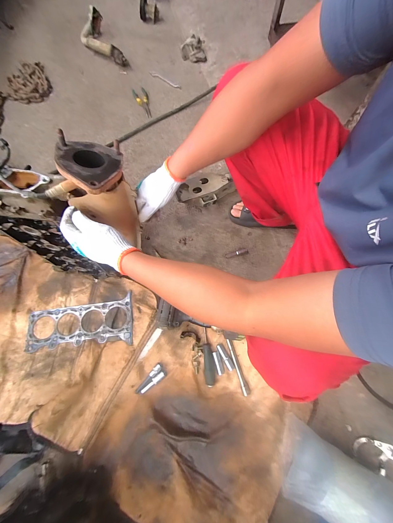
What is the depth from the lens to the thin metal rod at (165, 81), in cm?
101.6
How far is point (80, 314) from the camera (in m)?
0.617
